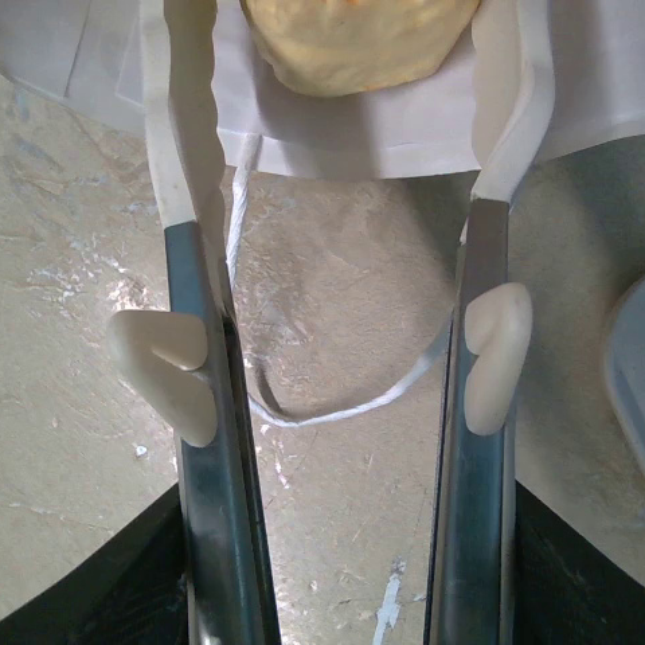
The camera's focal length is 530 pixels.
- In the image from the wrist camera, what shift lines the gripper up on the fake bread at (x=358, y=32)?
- Right: 0 cm; up: 8 cm
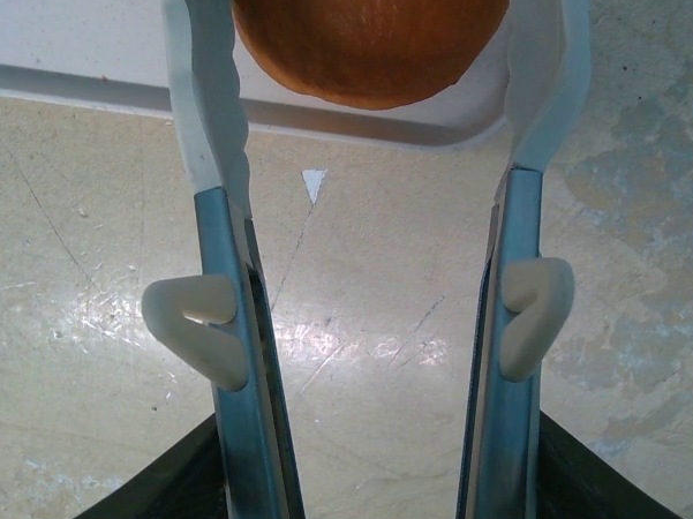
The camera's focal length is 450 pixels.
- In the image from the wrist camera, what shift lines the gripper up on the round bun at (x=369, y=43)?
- Left: 0 cm; up: 7 cm
